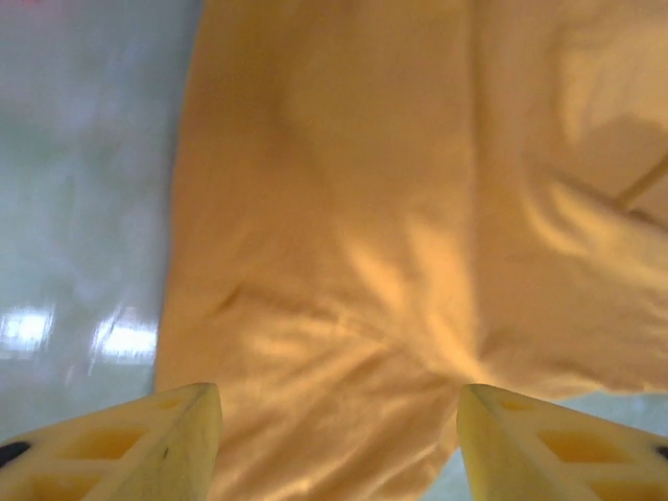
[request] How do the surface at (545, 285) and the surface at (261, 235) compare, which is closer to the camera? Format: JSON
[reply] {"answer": "surface at (261, 235)"}
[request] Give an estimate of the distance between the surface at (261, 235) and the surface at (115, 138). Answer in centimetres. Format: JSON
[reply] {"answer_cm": 6.7}
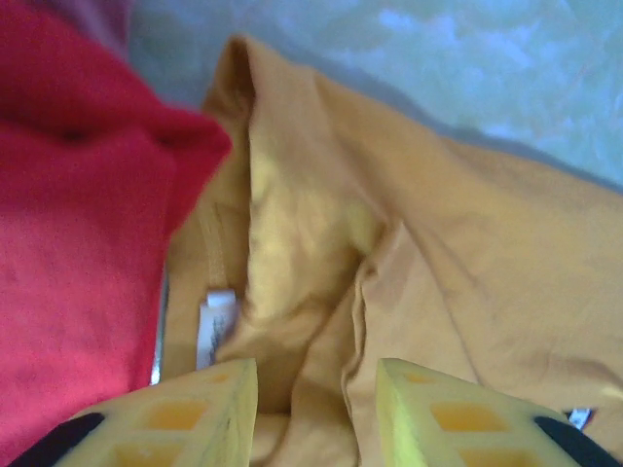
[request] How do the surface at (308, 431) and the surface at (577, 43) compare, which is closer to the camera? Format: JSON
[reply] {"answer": "surface at (308, 431)"}
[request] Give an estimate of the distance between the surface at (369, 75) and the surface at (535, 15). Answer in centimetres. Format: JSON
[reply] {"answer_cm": 8.3}
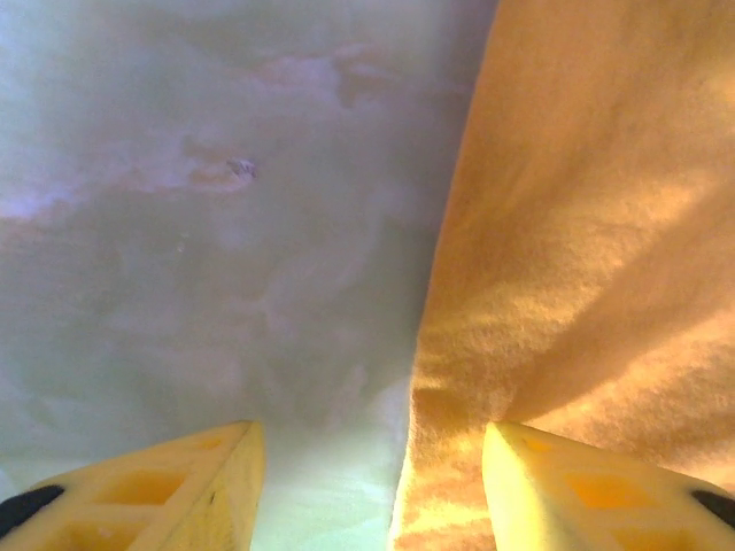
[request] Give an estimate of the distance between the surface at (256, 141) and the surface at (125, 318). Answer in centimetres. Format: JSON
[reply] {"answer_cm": 4.2}
